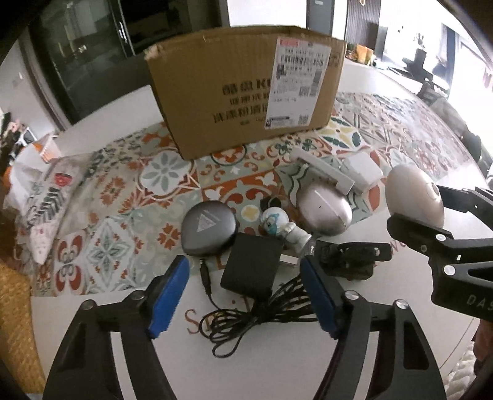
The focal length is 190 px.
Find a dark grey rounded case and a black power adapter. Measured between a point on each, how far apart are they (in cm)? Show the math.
Dark grey rounded case: pixel (208, 228), depth ~ 16.8 cm
Black power adapter: pixel (253, 268), depth ~ 14.6 cm
Offset across the image ~ 4.9 cm
Depth offset = 16.8 - 14.6 = 2.2 cm
Total distance = sqrt(offset across the image**2 + depth offset**2) = sqrt(4.9**2 + 2.2**2) = 5.4 cm
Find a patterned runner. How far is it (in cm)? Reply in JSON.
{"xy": [123, 197], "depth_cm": 22.7}
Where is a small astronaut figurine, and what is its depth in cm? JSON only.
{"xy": [279, 225], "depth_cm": 16.8}
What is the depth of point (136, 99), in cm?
40.9
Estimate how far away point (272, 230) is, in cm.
17.0
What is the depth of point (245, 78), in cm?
16.8
